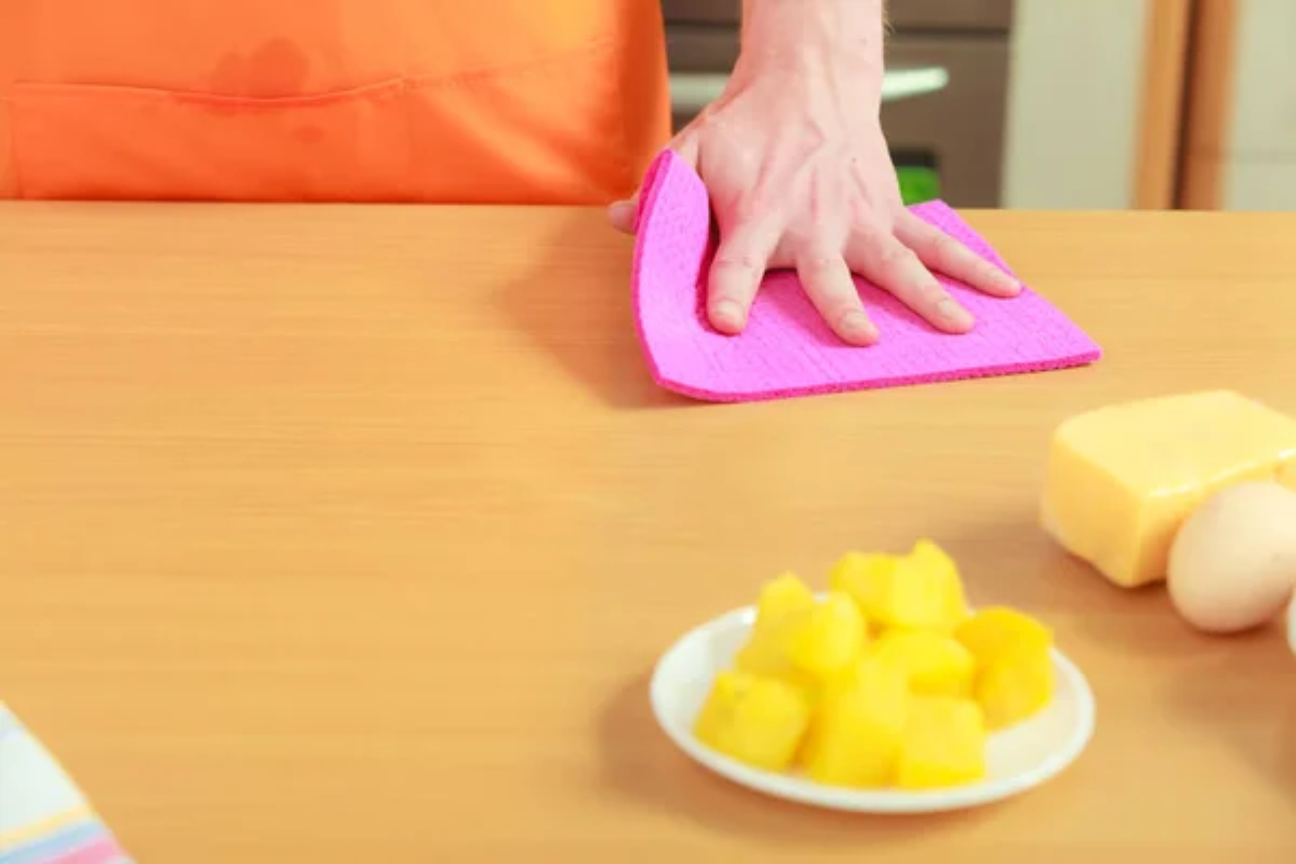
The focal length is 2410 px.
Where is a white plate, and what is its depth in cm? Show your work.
Position in the image: (1005, 750)
Opposite edges: (651, 694), (1074, 759)
Size in the image = √((1074 − 651)² + (759 − 694)²) = 428 px
Actual size ≈ 13.6 cm
Depth = focal length × actual size / size in the image = 2410 × 13.6 / 428 = 76.6 cm
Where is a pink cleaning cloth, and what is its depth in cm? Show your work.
Position in the image: (798, 325)
Opposite edges: (633, 286), (1096, 359)
Size in the image = √((1096 − 633)² + (359 − 286)²) = 469 px
Actual size ≈ 20.3 cm
Depth = focal length × actual size / size in the image = 2410 × 20.3 / 469 = 104.3 cm
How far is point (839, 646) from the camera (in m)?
0.742
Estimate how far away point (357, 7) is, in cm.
131.6
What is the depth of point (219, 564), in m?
0.860
